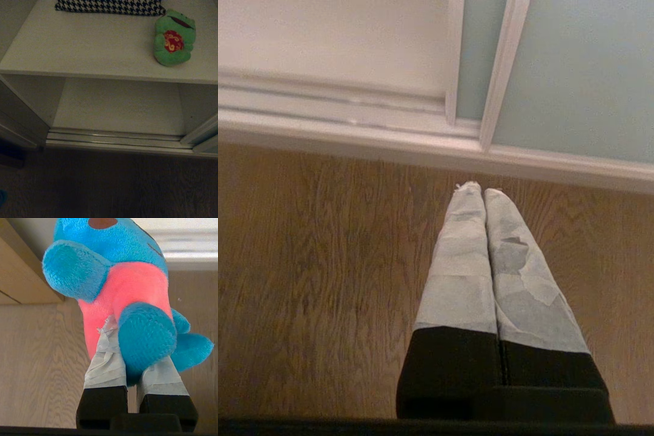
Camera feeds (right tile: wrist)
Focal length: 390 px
**What's the camera depth reading for the spot at pixel (247,222)?**
0.669 meters

**In this picture, how far from the camera is the spot at pixel (346,212)?**
0.676 meters

**i need the depth for the spot at pixel (646,240)**
0.671 meters

**Say the depth of the spot at pixel (389,340).**
0.618 meters

